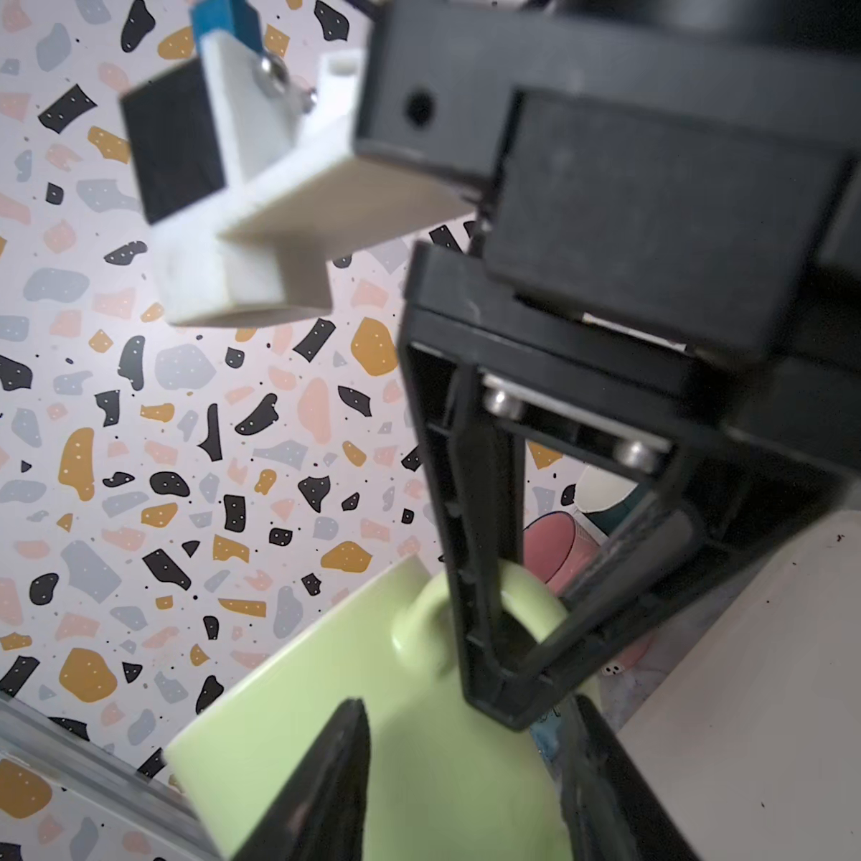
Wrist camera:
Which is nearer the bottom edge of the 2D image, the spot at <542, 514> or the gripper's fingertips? the gripper's fingertips
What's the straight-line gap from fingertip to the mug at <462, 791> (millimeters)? 27 mm
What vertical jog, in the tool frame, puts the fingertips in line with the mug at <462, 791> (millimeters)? down by 27 mm
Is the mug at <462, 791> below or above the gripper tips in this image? below
